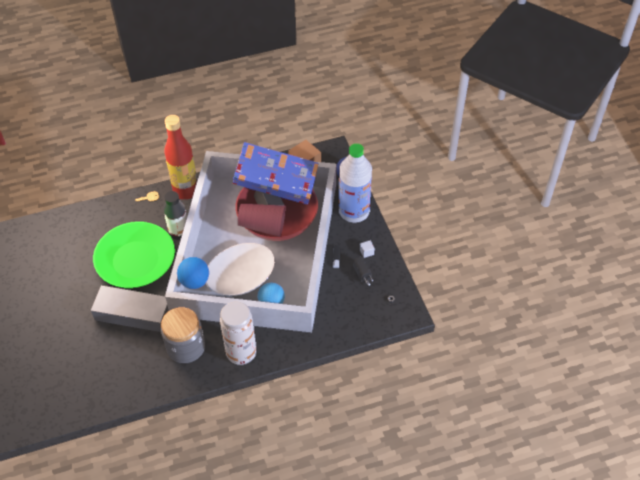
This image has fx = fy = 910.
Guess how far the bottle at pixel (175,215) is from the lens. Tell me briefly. 1.95 meters.
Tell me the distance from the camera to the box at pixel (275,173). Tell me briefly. The depth is 1.99 meters.
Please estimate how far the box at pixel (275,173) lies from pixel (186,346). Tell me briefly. It comes to 0.45 meters.
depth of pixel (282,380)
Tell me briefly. That's 2.79 meters.
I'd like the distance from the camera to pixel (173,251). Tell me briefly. 1.97 meters.
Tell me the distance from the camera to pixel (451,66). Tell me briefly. Pixel (451,66) sits about 3.62 meters away.
